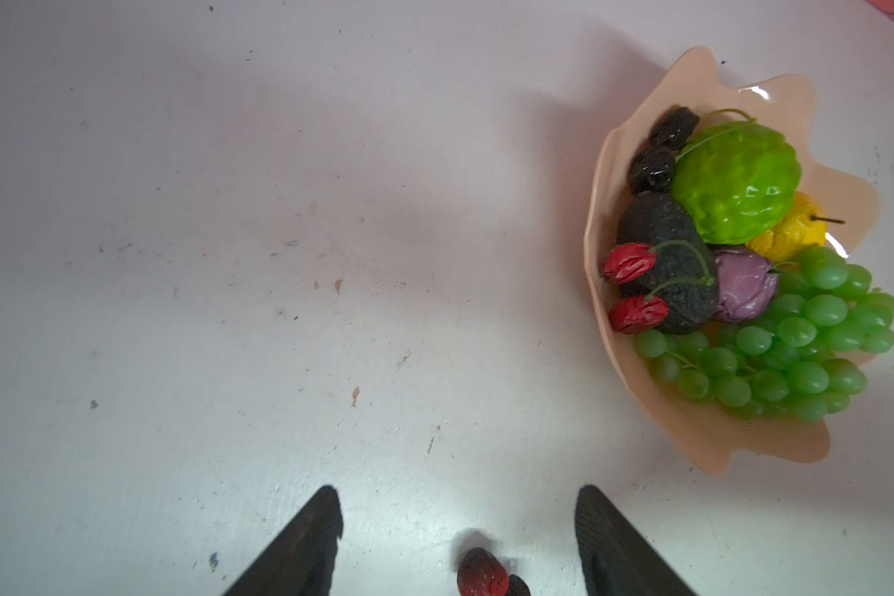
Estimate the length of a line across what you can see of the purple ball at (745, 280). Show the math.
True size ≈ 4.6 cm
Edge pixels: (745, 248), (746, 320)
Apparent size = √((746 - 745)² + (320 - 248)²) = 72 px
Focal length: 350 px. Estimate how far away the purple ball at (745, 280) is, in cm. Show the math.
Distance from the camera = focal length · true size / apparent size = 350 · 4.6 / 72 = 22.4 cm
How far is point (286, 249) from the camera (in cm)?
20.8
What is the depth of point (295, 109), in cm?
21.3
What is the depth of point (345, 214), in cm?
21.8
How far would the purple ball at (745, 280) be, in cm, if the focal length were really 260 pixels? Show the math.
Distance from the camera = focal length · true size / apparent size = 260 · 4.6 / 72 = 16.6 cm
